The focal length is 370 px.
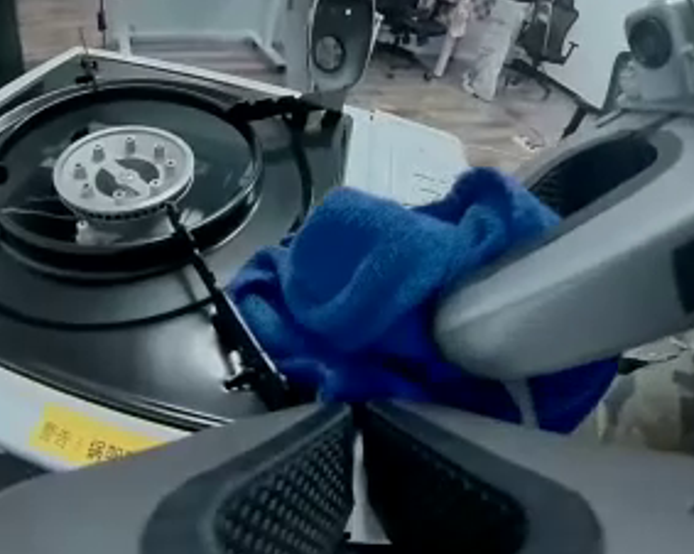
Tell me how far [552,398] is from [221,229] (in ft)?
0.437

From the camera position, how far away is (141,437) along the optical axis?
3.82 inches

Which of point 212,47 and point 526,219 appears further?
point 212,47

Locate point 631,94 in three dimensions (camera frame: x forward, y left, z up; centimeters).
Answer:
(11.0, -11.1, 6.7)

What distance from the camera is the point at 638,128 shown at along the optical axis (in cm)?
9.8

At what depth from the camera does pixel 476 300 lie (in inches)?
3.23

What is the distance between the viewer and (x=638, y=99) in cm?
10.6

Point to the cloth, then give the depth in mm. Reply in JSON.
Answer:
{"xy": [383, 278], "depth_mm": 84}

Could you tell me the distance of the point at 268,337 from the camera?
0.347 ft

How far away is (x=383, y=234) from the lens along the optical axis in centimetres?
8.3

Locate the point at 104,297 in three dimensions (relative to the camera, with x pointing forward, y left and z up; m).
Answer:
(0.118, 0.085, -0.010)

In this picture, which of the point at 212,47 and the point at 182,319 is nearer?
the point at 182,319

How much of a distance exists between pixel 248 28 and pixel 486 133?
1.816 m

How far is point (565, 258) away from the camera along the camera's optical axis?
0.074 meters

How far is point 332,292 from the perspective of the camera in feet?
0.299

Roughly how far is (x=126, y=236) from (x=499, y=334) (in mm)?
142

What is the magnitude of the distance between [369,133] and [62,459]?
0.225 m

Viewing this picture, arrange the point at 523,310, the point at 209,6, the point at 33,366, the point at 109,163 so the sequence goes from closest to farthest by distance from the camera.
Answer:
the point at 523,310
the point at 33,366
the point at 109,163
the point at 209,6
